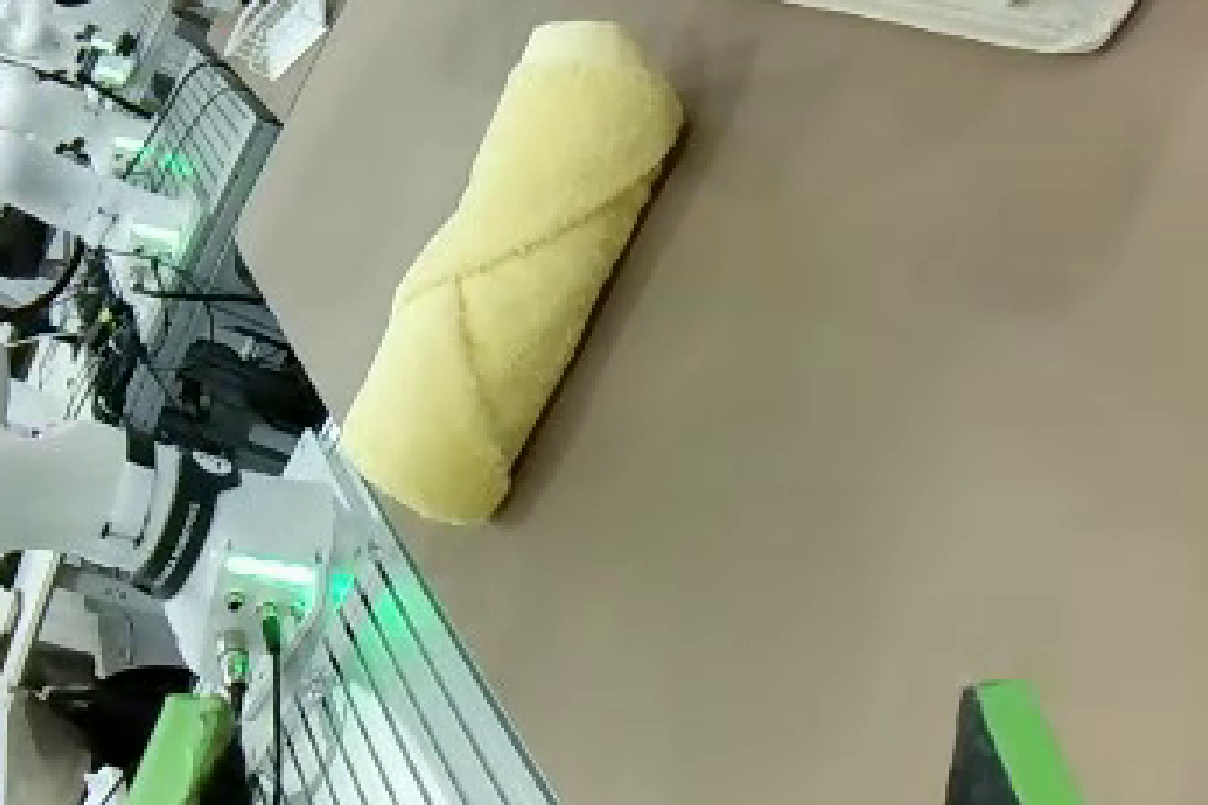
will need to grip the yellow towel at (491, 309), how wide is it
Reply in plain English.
Probably around 7.4 cm.
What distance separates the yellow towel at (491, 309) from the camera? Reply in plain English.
It's about 53.0 cm away.
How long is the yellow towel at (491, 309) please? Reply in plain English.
close to 21.7 cm
